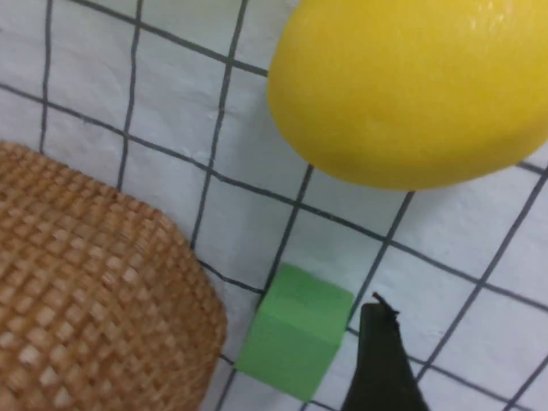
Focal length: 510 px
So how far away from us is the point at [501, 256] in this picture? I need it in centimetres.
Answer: 19.5 centimetres
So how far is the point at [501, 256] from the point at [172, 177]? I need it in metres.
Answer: 0.139 metres
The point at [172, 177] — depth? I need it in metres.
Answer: 0.227 metres
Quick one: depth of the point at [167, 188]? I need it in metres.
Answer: 0.231 metres
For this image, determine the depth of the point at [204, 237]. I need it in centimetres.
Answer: 23.5 centimetres
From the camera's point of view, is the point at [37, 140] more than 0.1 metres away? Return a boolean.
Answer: true
